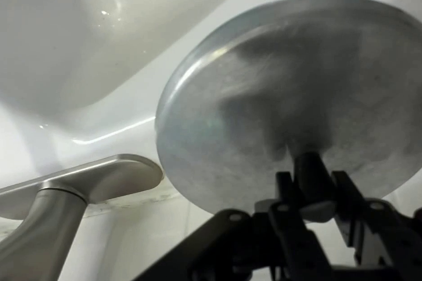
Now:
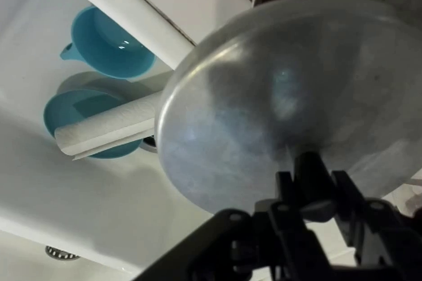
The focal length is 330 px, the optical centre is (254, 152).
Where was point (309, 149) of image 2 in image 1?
moved
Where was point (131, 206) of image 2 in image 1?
[27, 17]
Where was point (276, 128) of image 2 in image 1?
moved
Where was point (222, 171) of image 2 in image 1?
moved
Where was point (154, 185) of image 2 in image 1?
[77, 6]
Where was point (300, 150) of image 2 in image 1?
moved
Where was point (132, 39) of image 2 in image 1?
out of view
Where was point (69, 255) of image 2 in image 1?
out of view
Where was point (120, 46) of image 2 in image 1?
out of view
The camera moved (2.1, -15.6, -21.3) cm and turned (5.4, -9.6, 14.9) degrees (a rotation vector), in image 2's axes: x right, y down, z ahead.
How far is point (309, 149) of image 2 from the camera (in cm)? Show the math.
In image 1: it moved, so can't triangulate
Depth by eye ≈ 17.3 cm
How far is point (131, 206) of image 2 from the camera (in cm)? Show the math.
In image 1: (27, 17)
Lens distortion: small
With the camera's turn undone = (27, 17) rotated by (-5.4, 9.6, -14.9) degrees = (85, 111)
Shift in y = 111 - 206 = -95 px
Pixels from centre = 111 - 152 = -41 px
Depth = (focal length · move down - pixels from centre · move ahead) / shift = (330 · (-15.6) - (-41) · (-21.3)) / (-95) = (-5148 - 873.3) / (-95) = -6021.3 / (-95) = 63.4 cm
